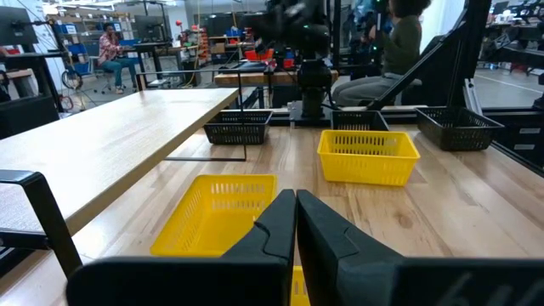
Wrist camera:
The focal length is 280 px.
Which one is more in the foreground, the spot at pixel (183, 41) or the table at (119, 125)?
table at (119, 125)
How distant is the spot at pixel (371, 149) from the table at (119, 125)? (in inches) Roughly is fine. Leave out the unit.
16
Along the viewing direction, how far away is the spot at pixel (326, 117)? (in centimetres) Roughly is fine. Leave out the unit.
74
